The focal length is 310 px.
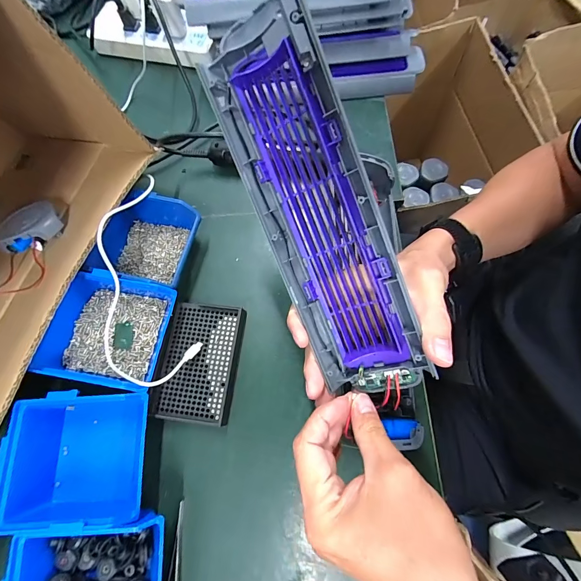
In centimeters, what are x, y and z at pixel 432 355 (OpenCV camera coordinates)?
(9.3, 4.3, 20.6)

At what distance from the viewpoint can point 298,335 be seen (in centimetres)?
24.5

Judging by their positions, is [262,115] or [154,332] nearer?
[262,115]

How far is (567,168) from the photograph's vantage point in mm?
345

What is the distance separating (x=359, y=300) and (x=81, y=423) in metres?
0.36

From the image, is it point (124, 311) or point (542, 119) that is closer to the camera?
point (124, 311)

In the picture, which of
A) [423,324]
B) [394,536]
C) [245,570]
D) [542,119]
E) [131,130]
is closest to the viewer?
[394,536]

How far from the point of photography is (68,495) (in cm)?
35.1

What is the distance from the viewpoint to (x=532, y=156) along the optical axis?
37.1 cm

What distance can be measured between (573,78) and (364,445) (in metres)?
1.29

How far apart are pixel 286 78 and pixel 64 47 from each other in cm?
22.3

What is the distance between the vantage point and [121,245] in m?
0.43

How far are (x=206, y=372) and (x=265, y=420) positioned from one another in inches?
3.47

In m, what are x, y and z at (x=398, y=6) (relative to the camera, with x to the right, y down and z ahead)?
(0.146, -0.384, 0.424)

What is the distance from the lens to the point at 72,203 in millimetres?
417

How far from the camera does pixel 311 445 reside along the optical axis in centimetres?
21.2

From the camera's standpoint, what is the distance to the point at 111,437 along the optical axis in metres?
0.37

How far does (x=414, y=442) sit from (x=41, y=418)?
394 mm

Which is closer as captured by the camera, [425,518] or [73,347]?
[425,518]

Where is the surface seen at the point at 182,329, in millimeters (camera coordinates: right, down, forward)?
(-133, 48, 386)

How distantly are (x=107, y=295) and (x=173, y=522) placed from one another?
27.1 centimetres

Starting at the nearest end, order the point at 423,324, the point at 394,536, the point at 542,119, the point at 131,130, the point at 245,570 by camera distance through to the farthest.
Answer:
the point at 394,536 → the point at 423,324 → the point at 245,570 → the point at 131,130 → the point at 542,119

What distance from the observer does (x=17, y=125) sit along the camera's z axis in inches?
18.05
